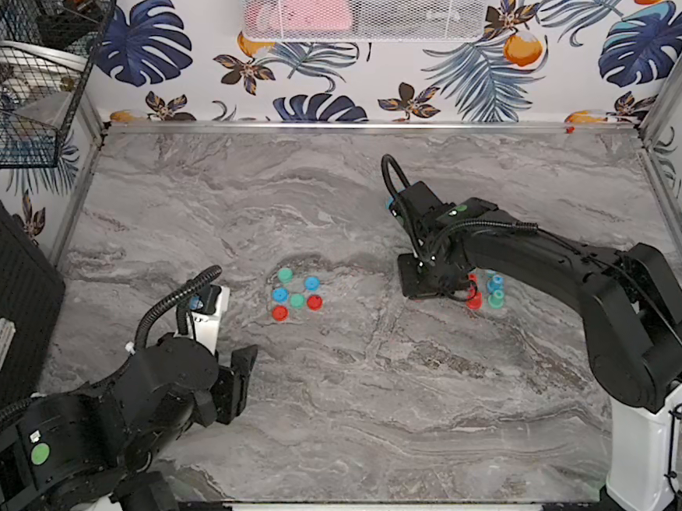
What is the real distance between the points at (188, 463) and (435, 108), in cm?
83.0
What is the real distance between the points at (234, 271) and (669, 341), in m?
0.695
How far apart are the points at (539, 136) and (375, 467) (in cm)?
74.7
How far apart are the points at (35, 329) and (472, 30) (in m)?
0.821
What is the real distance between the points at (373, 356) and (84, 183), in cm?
70.7
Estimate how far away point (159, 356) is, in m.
0.491
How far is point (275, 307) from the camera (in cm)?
97.7
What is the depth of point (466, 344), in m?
0.940
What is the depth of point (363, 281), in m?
1.012
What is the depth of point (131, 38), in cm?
111.1
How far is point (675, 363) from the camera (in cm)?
53.0
